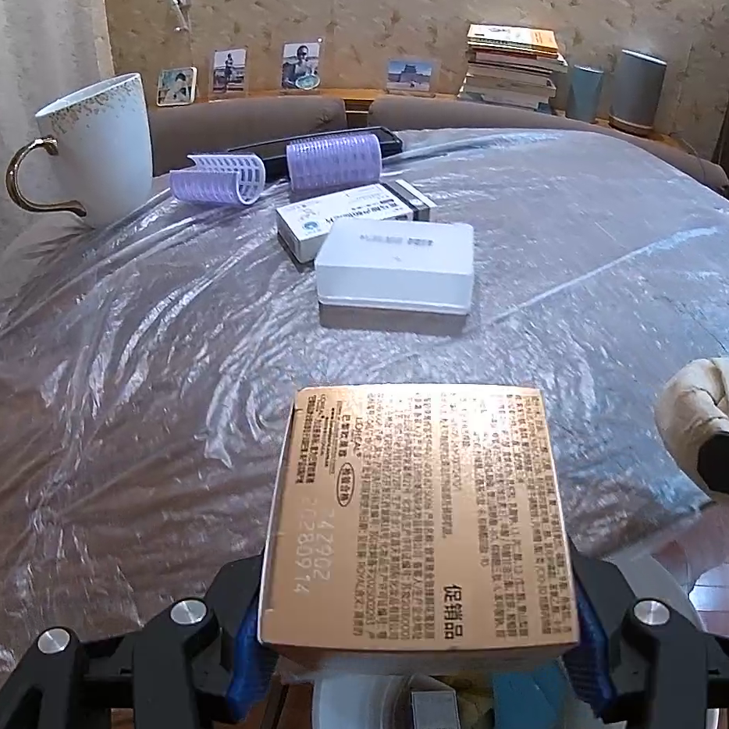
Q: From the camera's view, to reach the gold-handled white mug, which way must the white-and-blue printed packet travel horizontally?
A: left
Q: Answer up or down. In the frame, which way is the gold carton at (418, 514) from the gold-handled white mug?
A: down
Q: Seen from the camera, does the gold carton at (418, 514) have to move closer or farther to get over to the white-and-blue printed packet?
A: farther
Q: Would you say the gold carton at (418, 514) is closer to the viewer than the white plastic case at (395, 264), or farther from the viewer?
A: closer
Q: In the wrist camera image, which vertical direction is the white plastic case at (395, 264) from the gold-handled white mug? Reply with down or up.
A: down
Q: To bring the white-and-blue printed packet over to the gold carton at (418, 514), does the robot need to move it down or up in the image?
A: down
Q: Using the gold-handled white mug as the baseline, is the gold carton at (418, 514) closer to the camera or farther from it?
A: closer
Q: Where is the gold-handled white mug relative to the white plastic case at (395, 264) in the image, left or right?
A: left
